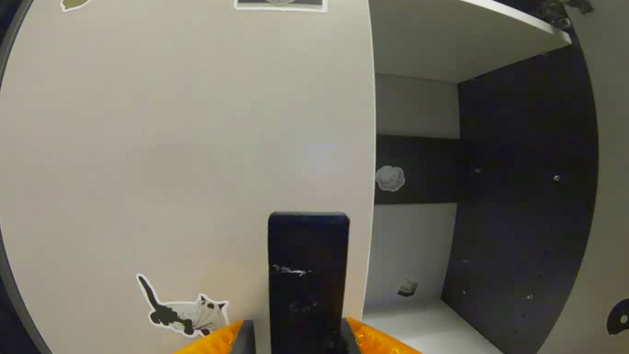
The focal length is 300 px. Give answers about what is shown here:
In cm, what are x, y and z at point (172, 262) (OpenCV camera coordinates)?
(-7.3, 5.0, 13.2)

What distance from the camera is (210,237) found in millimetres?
133

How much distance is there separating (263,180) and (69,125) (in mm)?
119

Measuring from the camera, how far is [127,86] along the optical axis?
121 mm

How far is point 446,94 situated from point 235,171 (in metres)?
0.43

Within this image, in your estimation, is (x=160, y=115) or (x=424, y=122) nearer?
(x=160, y=115)

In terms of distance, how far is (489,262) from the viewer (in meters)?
0.35

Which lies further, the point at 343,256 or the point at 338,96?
the point at 338,96

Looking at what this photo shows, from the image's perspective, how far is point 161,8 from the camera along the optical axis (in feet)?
0.39

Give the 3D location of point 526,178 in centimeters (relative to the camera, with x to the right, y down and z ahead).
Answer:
(25.9, 0.0, 28.9)

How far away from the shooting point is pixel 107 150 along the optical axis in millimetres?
123

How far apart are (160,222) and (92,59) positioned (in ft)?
0.37

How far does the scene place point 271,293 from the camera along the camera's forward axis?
0.10 meters

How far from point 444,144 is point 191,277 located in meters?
0.43

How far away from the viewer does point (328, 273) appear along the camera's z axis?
10.3 centimetres

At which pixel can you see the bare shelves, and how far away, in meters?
(450, 25), 0.227 meters

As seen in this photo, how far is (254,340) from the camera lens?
12.8 centimetres

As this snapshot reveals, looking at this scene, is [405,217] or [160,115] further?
[405,217]
